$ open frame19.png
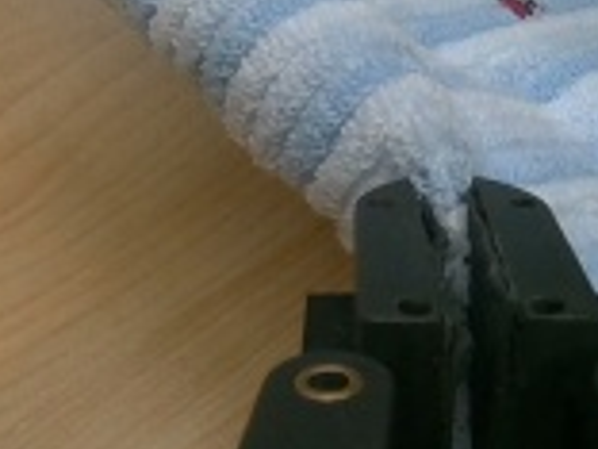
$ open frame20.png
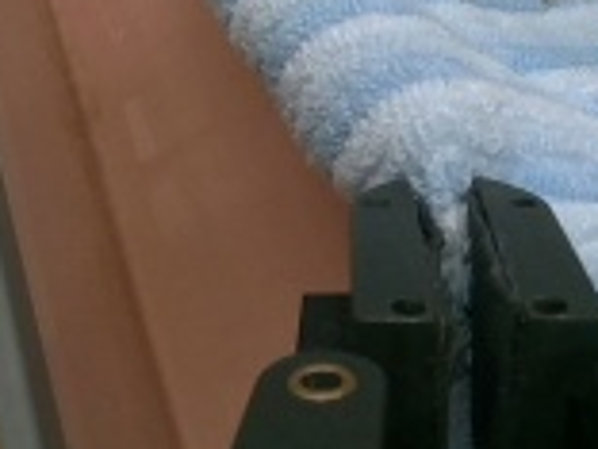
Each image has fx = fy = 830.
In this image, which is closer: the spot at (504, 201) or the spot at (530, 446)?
the spot at (530, 446)

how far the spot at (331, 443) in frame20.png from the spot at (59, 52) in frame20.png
184mm

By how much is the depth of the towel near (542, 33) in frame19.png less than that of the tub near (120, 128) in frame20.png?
47mm

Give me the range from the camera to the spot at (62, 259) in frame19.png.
193mm

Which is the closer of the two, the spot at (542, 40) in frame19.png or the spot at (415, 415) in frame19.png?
the spot at (415, 415) in frame19.png

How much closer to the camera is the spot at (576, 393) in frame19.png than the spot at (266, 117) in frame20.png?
142mm

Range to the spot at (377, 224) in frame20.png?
97mm

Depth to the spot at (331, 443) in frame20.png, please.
64mm

